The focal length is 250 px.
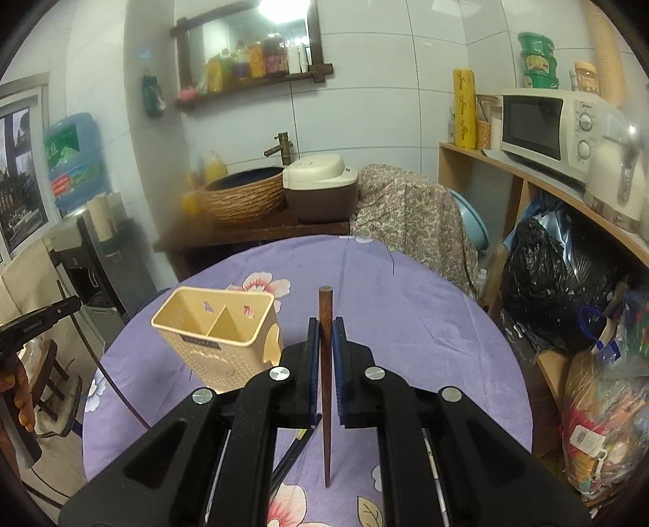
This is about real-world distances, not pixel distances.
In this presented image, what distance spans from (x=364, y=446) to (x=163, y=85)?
1.441m

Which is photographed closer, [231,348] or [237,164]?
[231,348]

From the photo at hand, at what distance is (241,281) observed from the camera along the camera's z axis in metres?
0.548

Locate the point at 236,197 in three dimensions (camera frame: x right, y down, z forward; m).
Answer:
(-0.297, -0.218, 0.783)

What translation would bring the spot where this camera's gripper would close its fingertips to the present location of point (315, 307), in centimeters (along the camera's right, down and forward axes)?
(-1.8, 4.6, 32.3)

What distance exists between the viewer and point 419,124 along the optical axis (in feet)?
3.288

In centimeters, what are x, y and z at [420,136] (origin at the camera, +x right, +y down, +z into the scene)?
(46.6, -61.0, 103.3)

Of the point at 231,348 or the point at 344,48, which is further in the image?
the point at 344,48

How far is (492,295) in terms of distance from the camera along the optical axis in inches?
35.20

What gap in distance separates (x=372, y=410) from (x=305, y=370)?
0.089 feet

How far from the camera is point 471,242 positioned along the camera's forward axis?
0.872 metres

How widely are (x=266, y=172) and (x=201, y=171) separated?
0.385 m

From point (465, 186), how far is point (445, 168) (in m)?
0.154

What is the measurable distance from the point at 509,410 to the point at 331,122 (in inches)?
46.73

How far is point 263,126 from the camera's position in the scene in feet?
3.388

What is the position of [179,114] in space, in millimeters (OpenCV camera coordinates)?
(-746, -760, 958)

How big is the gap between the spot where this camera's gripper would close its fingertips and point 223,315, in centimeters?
19.4

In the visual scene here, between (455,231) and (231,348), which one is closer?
(231,348)

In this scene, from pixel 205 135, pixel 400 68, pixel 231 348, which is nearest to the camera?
pixel 231 348

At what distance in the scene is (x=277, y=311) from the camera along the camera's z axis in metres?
0.456

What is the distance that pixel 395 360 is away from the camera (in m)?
0.338

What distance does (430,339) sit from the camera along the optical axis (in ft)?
1.167

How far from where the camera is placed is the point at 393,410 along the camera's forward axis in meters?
0.058

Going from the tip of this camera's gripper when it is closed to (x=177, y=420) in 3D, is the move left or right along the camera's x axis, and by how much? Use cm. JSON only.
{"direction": "left", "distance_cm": 4.1}

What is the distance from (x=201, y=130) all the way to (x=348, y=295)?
3.730 feet

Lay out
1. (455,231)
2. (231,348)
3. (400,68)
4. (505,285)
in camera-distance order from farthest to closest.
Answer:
(400,68), (455,231), (505,285), (231,348)

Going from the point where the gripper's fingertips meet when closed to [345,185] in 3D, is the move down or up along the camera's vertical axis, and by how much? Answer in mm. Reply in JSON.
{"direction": "up", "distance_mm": 261}
